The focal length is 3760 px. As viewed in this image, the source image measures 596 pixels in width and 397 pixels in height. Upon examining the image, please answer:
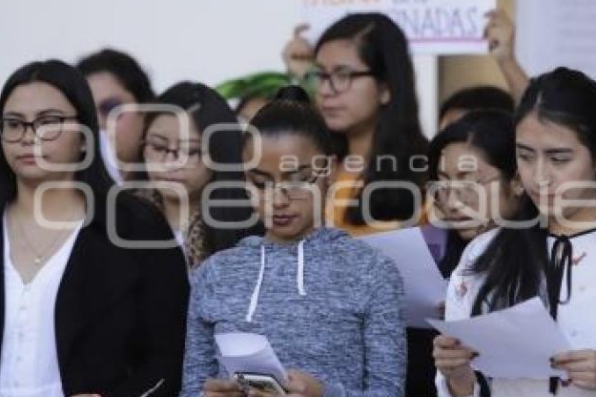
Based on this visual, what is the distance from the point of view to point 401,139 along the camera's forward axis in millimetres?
11467

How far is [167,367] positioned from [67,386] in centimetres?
32

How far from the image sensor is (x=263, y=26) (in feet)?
56.0

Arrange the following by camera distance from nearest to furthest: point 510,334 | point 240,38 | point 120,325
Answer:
point 510,334
point 120,325
point 240,38

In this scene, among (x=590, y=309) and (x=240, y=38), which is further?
(x=240, y=38)

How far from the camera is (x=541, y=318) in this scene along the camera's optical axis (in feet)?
26.7

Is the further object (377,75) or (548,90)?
(377,75)

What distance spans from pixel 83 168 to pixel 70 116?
0.15 meters

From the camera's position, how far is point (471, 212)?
34.1 ft

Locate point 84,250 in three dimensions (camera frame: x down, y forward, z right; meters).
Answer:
(0.14, 10.10, -0.57)

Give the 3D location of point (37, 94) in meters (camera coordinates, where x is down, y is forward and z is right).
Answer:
(-0.28, 10.26, -0.71)

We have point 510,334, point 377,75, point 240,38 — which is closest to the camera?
point 510,334

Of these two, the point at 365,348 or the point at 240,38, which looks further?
the point at 240,38

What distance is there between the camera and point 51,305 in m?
9.91

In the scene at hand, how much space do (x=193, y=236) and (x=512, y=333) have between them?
323cm

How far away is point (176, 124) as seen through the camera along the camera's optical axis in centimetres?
1194

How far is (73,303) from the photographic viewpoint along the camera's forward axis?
9893 mm

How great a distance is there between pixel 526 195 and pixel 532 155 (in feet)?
1.17

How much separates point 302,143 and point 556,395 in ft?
3.96

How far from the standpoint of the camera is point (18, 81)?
10.4 metres

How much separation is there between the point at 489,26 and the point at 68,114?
3451mm

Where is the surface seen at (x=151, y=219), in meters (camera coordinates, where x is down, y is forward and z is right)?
(0.06, 10.24, -0.40)

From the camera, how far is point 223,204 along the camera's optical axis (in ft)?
37.4
